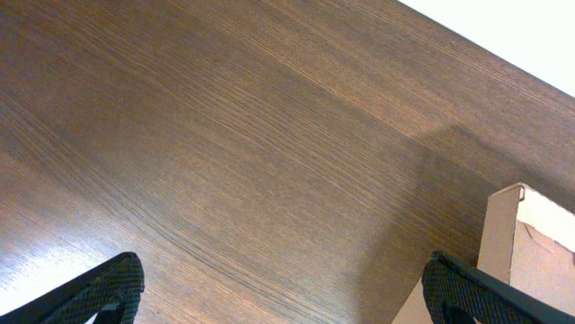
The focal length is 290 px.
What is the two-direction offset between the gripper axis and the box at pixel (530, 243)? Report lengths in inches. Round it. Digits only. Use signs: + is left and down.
(-10, 6)
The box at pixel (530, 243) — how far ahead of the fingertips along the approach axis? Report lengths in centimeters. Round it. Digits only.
18
